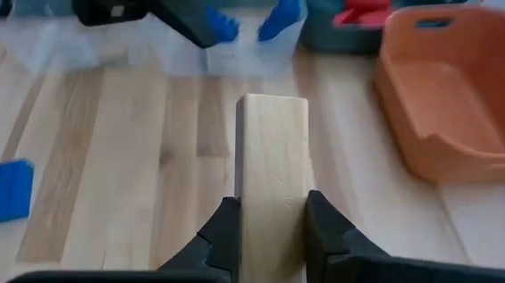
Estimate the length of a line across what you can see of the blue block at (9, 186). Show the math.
Physical span ≈ 6.6 cm
Edge pixels: (6, 221), (13, 160)
Span in pixels = √((13 - 6)² + (221 - 160)²) = 61 px
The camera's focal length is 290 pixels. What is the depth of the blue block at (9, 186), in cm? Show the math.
Depth = focal length × physical span / span in pixels = 290 × 6.6 / 61 = 31.4 cm
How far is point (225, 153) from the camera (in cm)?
34.0
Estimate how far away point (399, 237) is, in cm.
28.5
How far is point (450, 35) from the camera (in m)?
0.363
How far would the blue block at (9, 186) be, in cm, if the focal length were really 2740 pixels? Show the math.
Depth = focal length × physical span / span in pixels = 2740 × 6.6 / 61 = 296.5 cm
